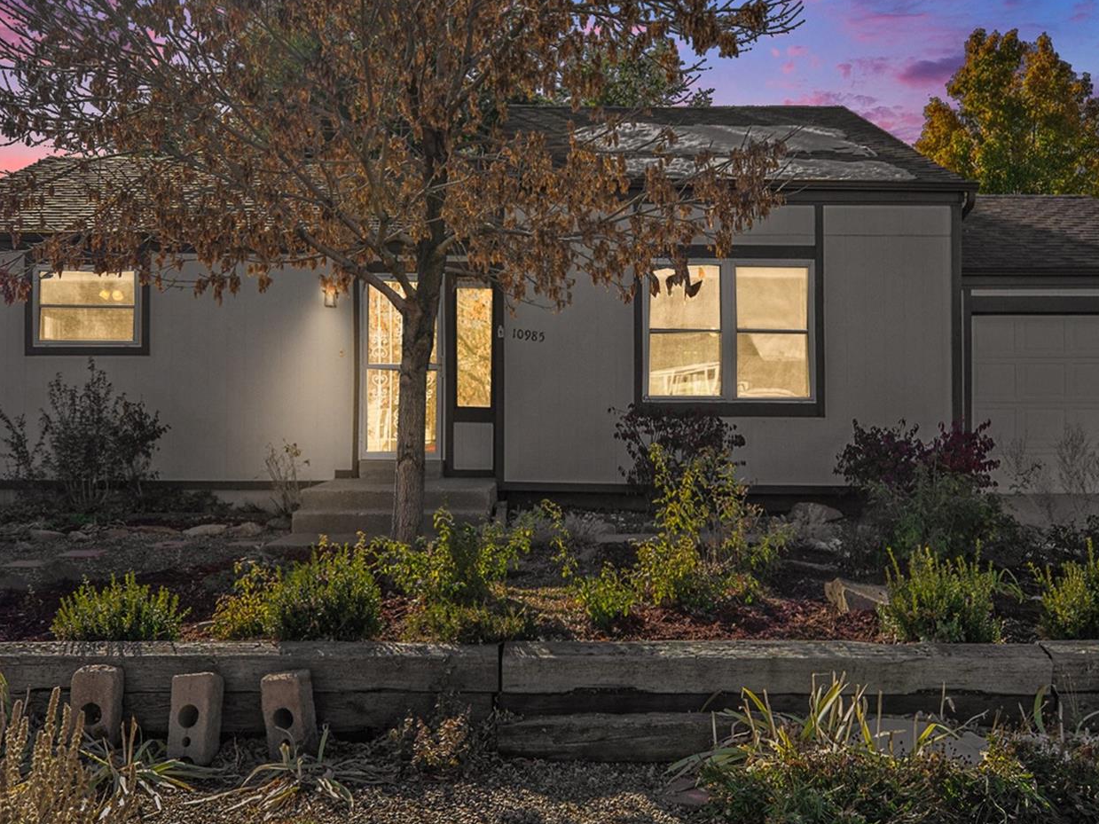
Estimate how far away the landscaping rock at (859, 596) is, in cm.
498.6
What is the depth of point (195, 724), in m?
3.77
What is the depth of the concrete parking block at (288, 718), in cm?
374.4
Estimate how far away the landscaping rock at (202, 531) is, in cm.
865.6
